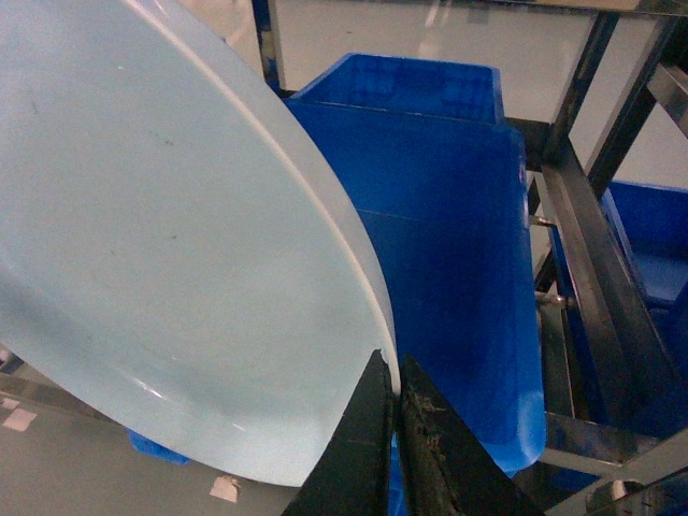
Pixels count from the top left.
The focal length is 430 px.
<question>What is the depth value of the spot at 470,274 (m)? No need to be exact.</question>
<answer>0.58 m.</answer>
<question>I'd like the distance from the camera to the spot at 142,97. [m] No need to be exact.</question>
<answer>0.08 m.</answer>
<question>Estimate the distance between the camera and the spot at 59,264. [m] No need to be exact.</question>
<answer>0.16 m.</answer>
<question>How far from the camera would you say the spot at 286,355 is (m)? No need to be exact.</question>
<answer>0.13 m.</answer>
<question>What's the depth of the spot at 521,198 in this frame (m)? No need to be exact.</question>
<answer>0.42 m.</answer>
